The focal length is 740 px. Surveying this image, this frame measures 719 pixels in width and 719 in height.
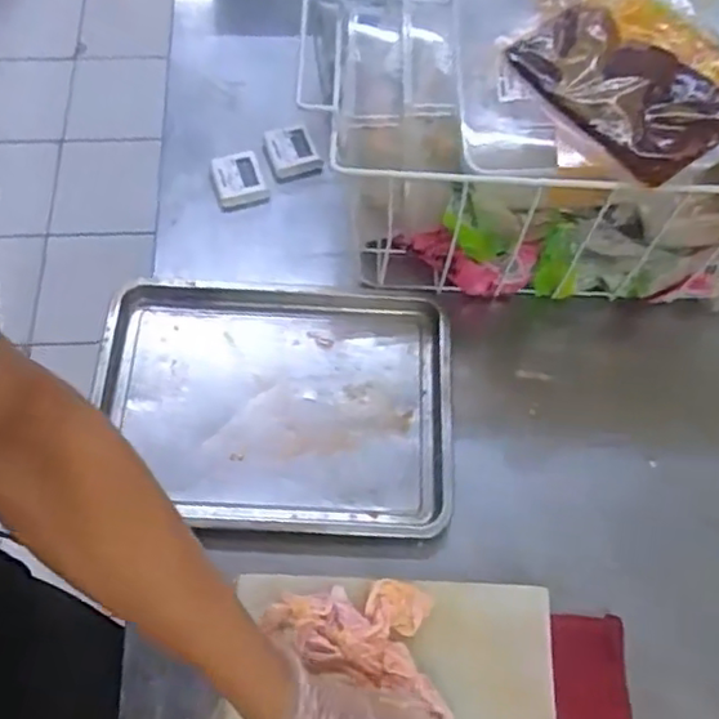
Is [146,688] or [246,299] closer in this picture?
[146,688]

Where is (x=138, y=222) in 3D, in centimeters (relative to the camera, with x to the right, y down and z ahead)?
(-52.2, -32.2, 175.9)

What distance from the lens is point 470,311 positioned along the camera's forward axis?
2.413ft

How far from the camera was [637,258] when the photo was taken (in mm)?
679

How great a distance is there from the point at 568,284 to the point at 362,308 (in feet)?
0.65

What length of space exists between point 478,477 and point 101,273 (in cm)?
137.7

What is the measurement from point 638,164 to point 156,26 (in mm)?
1804

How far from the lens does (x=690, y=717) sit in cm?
57.6

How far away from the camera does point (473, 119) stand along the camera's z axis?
2.027 feet

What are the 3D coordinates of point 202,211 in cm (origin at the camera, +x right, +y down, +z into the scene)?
(-16.7, -15.6, 79.4)

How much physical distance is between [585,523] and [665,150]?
31.1 centimetres

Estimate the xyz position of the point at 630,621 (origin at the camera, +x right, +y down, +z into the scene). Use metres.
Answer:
(0.226, 0.219, 0.611)

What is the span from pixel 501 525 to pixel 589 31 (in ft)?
1.33

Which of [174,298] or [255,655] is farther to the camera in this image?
[174,298]

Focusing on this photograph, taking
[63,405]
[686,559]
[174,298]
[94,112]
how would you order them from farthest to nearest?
[94,112] > [174,298] > [686,559] > [63,405]

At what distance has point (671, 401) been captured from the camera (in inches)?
27.33

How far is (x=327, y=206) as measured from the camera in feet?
2.57

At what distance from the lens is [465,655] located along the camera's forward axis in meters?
0.57

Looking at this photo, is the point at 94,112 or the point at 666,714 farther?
the point at 94,112

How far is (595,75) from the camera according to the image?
0.60m

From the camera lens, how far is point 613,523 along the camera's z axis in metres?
0.65

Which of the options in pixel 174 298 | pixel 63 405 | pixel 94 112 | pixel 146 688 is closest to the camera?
pixel 63 405

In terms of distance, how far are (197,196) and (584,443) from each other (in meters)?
0.47
